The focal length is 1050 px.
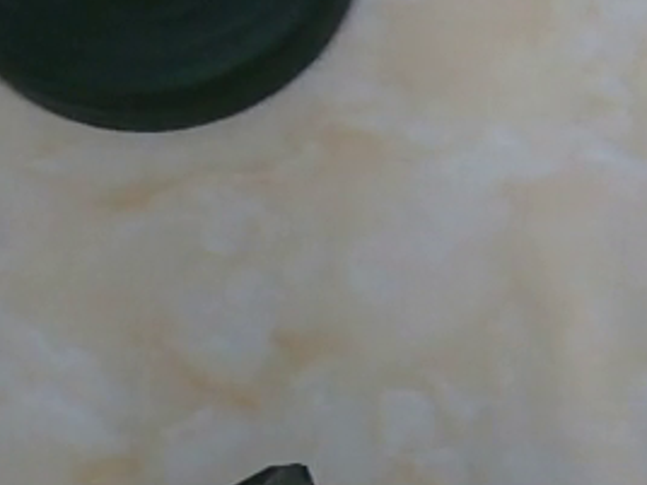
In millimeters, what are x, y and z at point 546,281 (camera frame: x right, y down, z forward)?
(57, 9, 265)

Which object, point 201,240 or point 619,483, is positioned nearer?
point 619,483

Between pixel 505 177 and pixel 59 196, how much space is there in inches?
4.47

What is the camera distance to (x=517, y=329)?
26.3cm

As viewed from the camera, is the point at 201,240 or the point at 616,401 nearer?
the point at 616,401

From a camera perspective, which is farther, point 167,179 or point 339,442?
point 167,179

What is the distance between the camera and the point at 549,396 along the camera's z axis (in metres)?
0.26

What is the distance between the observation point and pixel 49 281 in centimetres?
28.7

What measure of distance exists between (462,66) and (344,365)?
0.288 ft

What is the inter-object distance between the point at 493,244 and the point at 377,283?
0.03 m

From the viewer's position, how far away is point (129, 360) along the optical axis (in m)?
0.28

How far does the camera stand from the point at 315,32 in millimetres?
291

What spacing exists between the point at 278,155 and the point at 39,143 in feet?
0.20

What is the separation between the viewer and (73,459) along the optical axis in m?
0.27

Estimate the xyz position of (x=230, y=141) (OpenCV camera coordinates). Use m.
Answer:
(-0.022, -0.026, 0.292)

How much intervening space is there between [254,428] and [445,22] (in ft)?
0.40

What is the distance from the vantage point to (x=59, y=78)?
0.952 feet

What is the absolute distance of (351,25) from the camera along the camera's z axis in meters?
0.30

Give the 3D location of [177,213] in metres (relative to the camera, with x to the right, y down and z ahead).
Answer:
(-0.035, -0.007, 0.288)

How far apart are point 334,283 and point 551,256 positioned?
0.183 feet

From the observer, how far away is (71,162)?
0.974 ft
